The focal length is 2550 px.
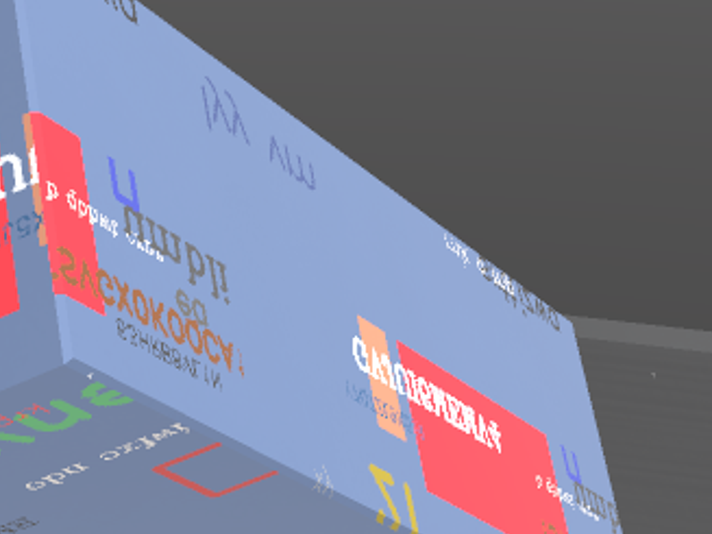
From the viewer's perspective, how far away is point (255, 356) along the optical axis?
31.5cm

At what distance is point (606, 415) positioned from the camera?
524 millimetres

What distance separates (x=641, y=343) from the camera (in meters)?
0.516

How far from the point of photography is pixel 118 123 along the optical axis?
30.5 cm

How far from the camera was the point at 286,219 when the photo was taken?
1.114 ft

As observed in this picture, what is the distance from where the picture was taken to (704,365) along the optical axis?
51.3 cm

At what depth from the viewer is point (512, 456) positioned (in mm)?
383

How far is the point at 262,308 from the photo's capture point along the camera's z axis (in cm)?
32.2

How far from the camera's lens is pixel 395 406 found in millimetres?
349
